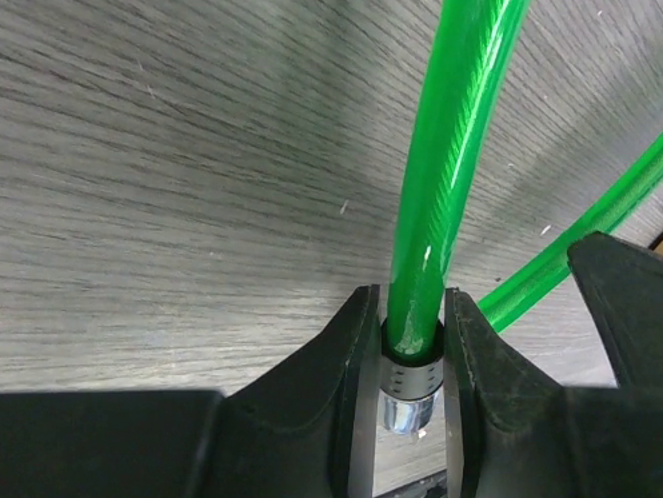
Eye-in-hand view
1. Range to point (403, 254)?
A. 19.6 cm
B. 11.0 cm
B
2. Can you tell how far point (288, 76) is from the camera?
A. 6.6 cm
B. 4.1 cm
C. 10.4 cm
C
3. Which is further off, point (646, 167) or point (142, 286)?
A. point (646, 167)
B. point (142, 286)
A
4. From point (639, 255), how far is point (646, 167)?
A. 1.7 cm
B. 5.3 cm
C. 3.0 cm
D. 9.4 cm
B
5. What depth would a depth sensor at the camera report for point (307, 379)?
A. 5.5 cm
B. 3.5 cm
C. 8.7 cm
C
6. Need depth of point (370, 116) from the camera.
A. 26.6 cm
B. 12.2 cm
C. 5.6 cm
B
7. how far is it point (370, 116) to point (288, 76)
A. 0.3 cm
B. 2.4 cm
C. 1.1 cm
D. 0.5 cm
B
